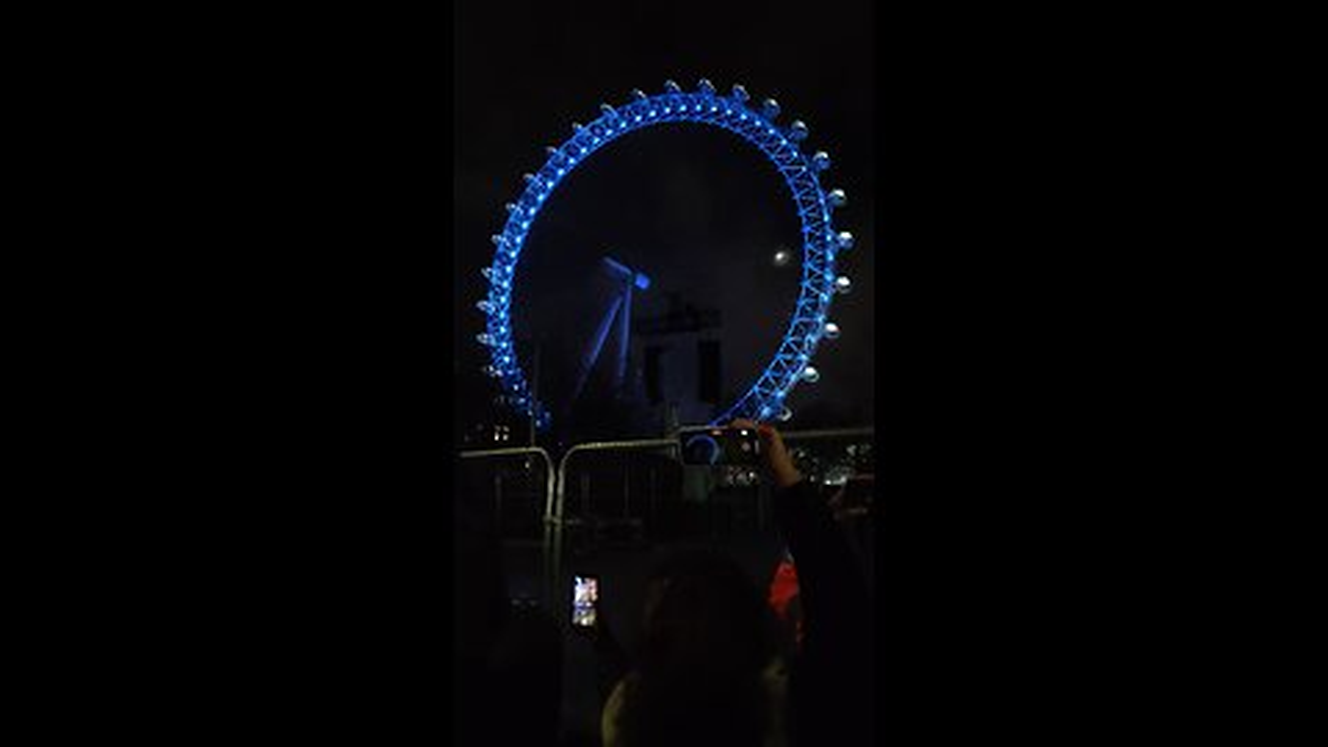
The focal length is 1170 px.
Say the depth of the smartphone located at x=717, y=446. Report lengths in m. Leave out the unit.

2.12

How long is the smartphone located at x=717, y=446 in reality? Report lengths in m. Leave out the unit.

0.14

